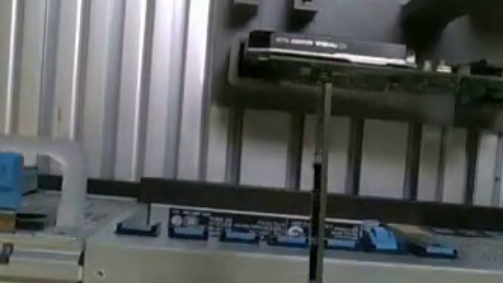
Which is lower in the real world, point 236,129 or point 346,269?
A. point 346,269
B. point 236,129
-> B
